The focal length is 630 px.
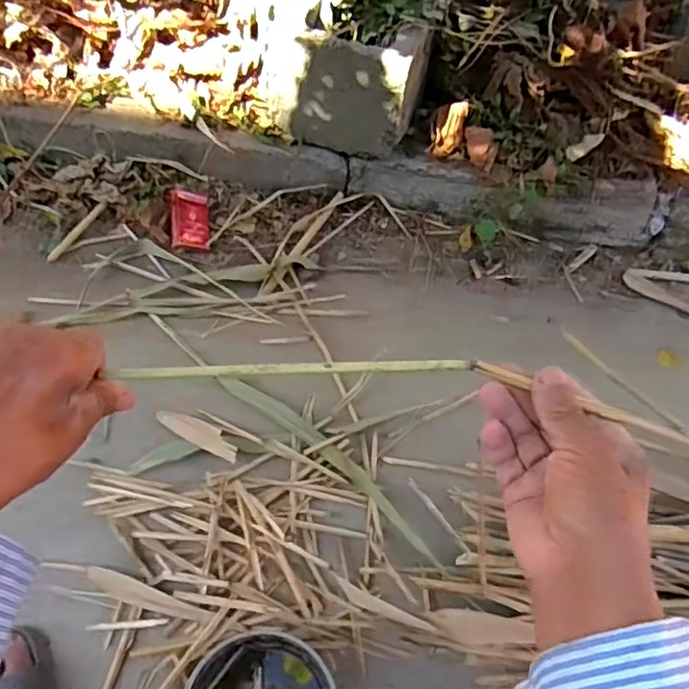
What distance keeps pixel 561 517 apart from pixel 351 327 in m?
0.656

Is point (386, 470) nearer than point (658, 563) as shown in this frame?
No

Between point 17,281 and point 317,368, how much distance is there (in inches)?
31.35

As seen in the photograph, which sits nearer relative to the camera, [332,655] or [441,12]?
[332,655]

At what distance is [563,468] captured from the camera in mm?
324

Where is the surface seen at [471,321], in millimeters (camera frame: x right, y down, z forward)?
(201, -36, 993)

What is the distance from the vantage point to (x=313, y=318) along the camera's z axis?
0.965m

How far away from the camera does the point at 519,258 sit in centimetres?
105.0

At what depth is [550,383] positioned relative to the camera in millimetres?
362

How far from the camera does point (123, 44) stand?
3.475 ft

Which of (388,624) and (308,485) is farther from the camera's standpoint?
(308,485)

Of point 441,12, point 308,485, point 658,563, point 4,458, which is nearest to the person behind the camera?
point 4,458

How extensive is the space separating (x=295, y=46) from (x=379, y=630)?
791mm

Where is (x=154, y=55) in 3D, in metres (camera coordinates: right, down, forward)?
(-0.323, -0.492, 1.064)

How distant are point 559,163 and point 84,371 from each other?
0.840 m

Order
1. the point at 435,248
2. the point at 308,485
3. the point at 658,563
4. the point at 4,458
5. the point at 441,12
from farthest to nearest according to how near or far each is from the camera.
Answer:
the point at 435,248 → the point at 441,12 → the point at 308,485 → the point at 658,563 → the point at 4,458

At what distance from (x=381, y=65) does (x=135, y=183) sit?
42.7 cm

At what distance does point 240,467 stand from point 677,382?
0.683 meters

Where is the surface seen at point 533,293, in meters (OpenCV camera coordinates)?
(0.315, -0.086, 1.044)

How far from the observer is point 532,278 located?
1.048 m

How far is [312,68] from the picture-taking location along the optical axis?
90.2cm

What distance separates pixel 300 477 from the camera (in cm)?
83.9

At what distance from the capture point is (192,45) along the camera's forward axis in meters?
1.072
